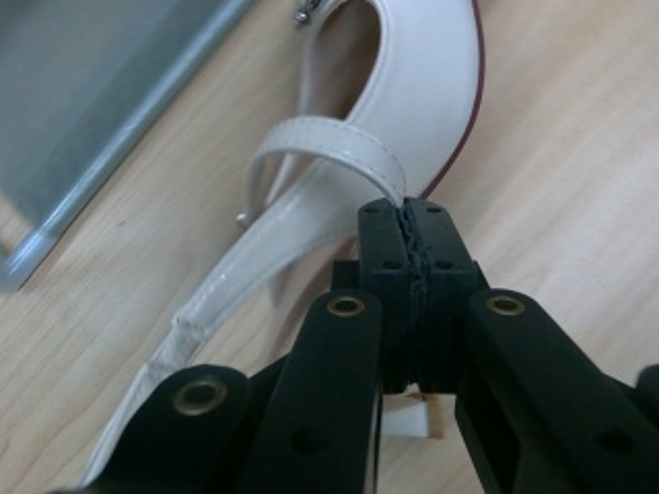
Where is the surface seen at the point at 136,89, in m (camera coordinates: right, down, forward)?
(-0.089, -0.074, 0.216)

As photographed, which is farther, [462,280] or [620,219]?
[620,219]

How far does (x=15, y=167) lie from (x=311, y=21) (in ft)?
0.520

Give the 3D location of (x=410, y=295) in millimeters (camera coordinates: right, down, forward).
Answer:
(16, 10, 88)

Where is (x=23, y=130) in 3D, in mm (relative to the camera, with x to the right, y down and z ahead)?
(-146, -56, 227)

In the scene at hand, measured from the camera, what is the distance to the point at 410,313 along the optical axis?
89 millimetres

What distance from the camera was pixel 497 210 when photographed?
0.626ft

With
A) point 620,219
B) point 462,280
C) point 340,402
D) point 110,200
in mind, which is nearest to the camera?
point 340,402

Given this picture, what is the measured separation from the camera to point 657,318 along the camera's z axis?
17.8 centimetres

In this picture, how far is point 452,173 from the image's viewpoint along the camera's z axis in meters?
0.195

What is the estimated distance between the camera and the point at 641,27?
18.0 cm

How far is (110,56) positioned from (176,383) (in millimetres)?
207

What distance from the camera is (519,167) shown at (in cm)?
18.9

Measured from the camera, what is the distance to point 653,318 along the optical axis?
17.8cm

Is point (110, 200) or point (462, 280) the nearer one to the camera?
point (462, 280)

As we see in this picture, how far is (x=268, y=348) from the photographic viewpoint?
0.213 metres

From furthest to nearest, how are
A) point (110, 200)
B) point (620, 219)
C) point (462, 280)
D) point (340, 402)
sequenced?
1. point (110, 200)
2. point (620, 219)
3. point (462, 280)
4. point (340, 402)

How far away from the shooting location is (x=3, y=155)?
9.01 inches

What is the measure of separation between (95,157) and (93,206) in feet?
0.077

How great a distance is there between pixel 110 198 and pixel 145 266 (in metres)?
0.037

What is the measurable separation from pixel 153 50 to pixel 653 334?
0.847 feet

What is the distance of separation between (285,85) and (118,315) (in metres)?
0.135

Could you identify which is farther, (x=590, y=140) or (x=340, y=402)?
(x=590, y=140)
